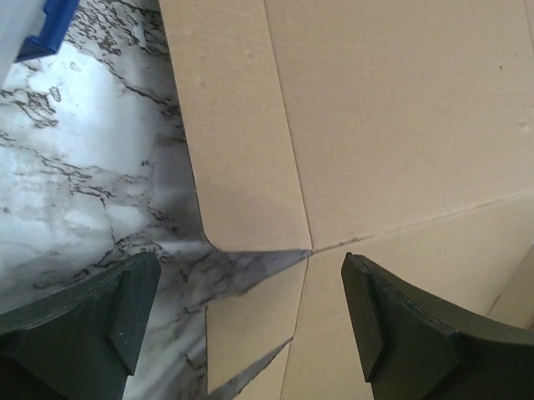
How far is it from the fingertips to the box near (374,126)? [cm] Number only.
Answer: 10.5
